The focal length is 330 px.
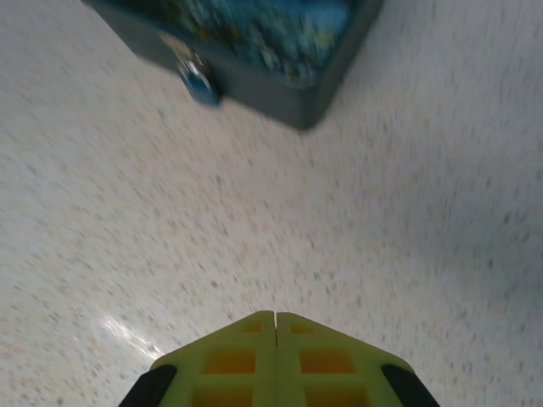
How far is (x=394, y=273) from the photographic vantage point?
217 millimetres

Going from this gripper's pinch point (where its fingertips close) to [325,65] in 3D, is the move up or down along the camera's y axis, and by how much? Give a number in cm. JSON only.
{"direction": "up", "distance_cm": 10.6}

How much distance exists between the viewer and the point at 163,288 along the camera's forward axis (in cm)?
23.5

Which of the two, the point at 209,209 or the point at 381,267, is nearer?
the point at 381,267

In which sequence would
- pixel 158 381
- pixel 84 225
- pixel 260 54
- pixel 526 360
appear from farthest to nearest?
pixel 84 225, pixel 526 360, pixel 260 54, pixel 158 381

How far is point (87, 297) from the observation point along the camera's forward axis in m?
0.24

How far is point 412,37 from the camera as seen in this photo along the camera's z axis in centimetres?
24.1

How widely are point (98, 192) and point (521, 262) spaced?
11.73 inches

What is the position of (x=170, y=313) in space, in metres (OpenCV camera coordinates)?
(-0.072, 0.074, 0.231)

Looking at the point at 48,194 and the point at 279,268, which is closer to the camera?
the point at 279,268

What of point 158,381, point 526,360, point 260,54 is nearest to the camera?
point 158,381

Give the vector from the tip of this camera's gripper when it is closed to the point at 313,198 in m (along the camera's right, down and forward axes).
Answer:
(0.027, -0.040, 0.139)

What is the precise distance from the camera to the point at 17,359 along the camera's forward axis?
24.0 cm

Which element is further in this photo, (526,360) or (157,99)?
(157,99)

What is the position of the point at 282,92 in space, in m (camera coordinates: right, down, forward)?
(0.005, -0.063, 0.183)

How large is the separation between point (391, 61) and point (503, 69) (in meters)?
0.08

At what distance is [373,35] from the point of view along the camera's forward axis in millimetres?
245

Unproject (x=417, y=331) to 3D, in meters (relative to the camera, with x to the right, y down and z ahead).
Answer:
(0.092, 0.079, 0.210)

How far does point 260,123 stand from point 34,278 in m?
0.21

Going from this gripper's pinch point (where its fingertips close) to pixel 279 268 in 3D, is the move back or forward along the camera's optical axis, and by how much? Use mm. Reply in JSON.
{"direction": "forward", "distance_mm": 134}

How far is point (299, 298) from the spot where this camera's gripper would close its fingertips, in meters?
0.13

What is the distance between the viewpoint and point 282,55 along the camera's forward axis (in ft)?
0.56

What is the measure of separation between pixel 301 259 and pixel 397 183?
0.08 m

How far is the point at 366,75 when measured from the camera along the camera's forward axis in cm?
24.1

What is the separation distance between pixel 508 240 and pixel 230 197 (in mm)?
186

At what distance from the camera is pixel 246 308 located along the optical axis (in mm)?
225

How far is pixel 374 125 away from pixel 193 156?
134 millimetres
